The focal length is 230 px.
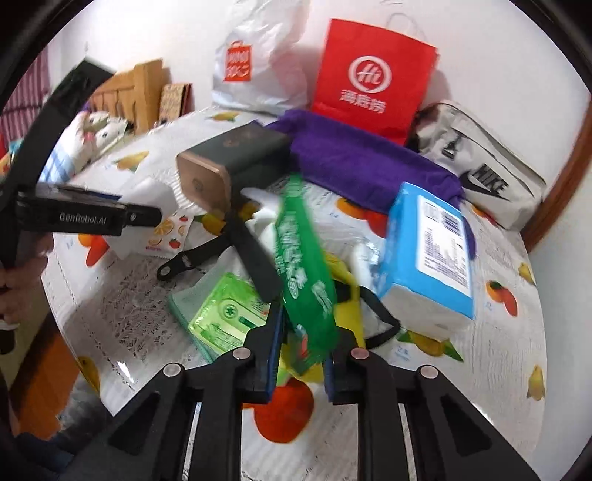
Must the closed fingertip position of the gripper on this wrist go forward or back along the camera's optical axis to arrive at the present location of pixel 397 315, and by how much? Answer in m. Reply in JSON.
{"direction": "forward", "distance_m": 0.049}

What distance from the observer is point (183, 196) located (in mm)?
250

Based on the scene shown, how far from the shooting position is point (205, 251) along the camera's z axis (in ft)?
0.661

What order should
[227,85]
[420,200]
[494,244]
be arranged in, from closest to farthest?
[420,200] → [494,244] → [227,85]

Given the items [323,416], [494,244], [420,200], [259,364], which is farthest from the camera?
[494,244]

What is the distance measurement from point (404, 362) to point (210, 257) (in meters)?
0.200

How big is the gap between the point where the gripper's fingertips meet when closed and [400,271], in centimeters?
8.4

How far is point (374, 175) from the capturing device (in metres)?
0.348

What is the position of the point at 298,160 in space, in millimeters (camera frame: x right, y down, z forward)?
(-4, -121, 286)

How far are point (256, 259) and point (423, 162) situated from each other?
404 millimetres

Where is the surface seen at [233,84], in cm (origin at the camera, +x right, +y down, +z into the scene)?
(-15.4, -38.1, 39.8)

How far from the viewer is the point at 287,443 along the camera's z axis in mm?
117

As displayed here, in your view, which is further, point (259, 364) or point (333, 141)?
point (333, 141)

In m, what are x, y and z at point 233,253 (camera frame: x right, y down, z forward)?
(-0.060, 0.001, 0.195)

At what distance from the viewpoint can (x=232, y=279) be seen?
15.5 centimetres

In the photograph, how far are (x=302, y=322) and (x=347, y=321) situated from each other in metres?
0.073

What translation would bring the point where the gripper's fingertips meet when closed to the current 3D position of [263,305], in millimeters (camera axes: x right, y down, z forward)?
(-27, 0, 21)

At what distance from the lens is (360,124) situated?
0.430 meters

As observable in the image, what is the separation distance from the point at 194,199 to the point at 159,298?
125 mm

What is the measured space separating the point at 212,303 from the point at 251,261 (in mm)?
42

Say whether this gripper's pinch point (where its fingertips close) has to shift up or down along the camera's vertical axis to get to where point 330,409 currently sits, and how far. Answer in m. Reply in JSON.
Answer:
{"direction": "down", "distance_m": 0.081}

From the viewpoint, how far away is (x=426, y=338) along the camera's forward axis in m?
0.186

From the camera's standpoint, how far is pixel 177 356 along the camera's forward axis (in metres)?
0.141

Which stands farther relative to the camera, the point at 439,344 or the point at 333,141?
the point at 333,141

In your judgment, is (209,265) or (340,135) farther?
(340,135)

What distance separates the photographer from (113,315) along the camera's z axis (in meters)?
0.142
